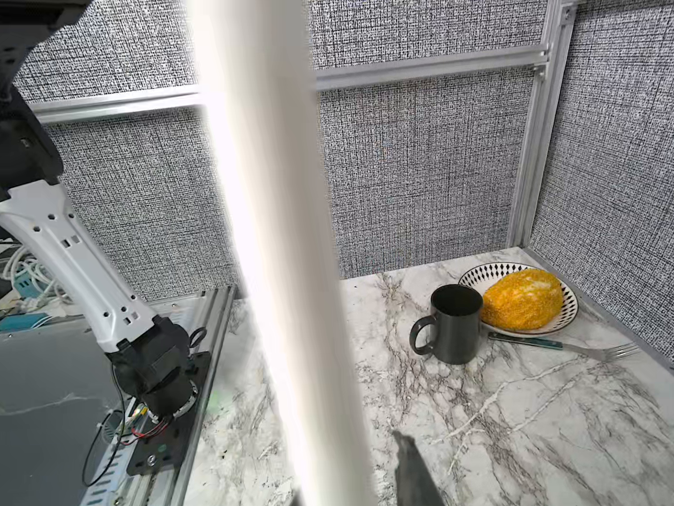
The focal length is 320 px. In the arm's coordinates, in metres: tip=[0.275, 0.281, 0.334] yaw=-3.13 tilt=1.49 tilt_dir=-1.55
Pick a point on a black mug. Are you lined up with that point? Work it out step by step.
Black mug: at (452, 318)
Where the gripper would land if it went straight down: below the image
Gap right in the image ≈ 0.113 m
Gap up in the image ≈ 0.331 m
Image right, in the arm's axes = (cos(yaw), sin(yaw)) = (cos(-3.13), sin(-3.13)) = (-1.000, -0.012)
Image up, in the arm's axes = (-sin(yaw), cos(yaw)) = (0.012, -1.000)
Move = gap right × image right + gap up × image up = 0.113 × (-1.000, -0.012) + 0.331 × (0.012, -1.000) = (-0.109, -0.332) m
Goal = tip + move = (0.275, 0.281) + (-0.109, -0.332) = (0.166, -0.051) m
Length of the move = √((-0.109)² + (-0.332)²) = 0.349 m
Lined up (within 0.02 m)? 0.349 ≥ 0.02, so no
